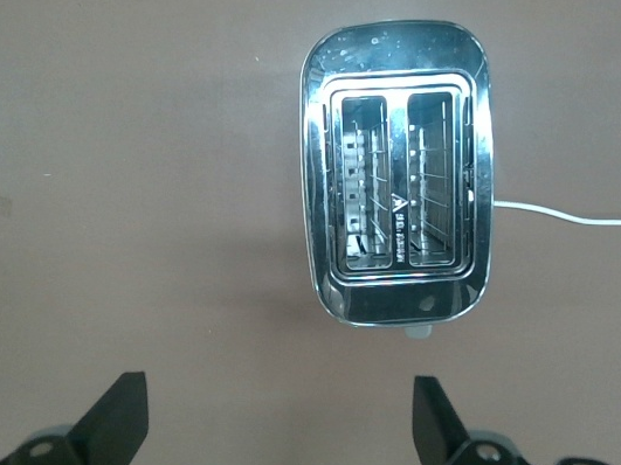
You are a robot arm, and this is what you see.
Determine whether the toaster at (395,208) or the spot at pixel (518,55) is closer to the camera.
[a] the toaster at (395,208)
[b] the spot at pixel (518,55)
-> a
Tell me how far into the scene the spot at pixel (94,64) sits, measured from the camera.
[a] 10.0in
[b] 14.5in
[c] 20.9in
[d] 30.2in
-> c
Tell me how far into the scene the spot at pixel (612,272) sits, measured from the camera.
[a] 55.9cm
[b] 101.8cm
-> a
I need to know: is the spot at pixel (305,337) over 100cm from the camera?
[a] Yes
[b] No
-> b
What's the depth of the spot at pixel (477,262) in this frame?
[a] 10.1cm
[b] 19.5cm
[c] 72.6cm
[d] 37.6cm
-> d
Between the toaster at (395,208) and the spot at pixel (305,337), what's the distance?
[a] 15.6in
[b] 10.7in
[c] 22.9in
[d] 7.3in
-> b
